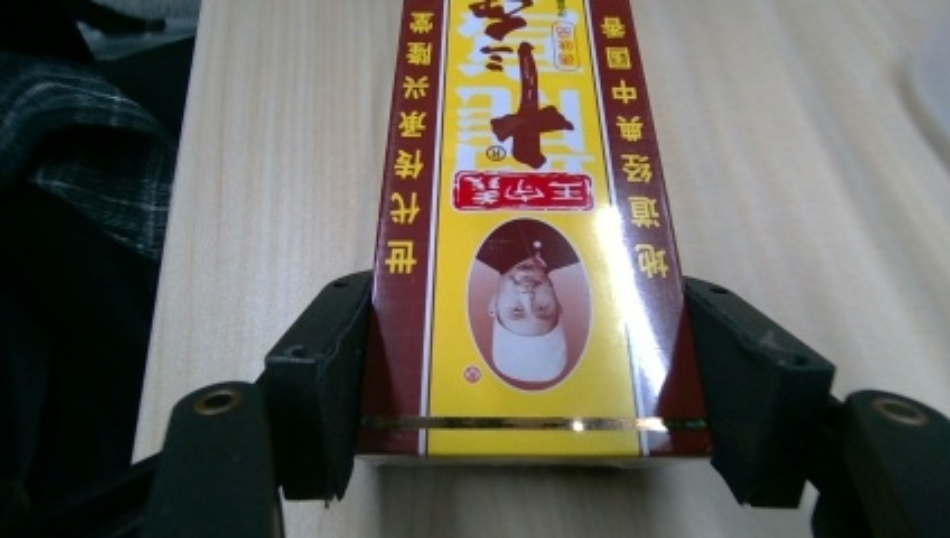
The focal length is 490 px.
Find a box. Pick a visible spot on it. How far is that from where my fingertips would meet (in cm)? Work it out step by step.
Where the fingertips would meet: pixel (512, 297), depth ≈ 11.2 cm
Box: pixel (532, 362), depth ≈ 7.6 cm
Forward = object depth − fingertip depth = 7.6 − 11.2 = -3.6 cm
Right of the fingertips ≈ 0.0 cm
Down from the fingertips ≈ 0.8 cm
Distance = √(forward² + right² + down²) = √((-3.6)² + 0.0² + 0.8²) = 3.7 cm
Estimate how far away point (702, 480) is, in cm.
10.3
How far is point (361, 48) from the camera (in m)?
0.154
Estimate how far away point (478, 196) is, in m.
0.089
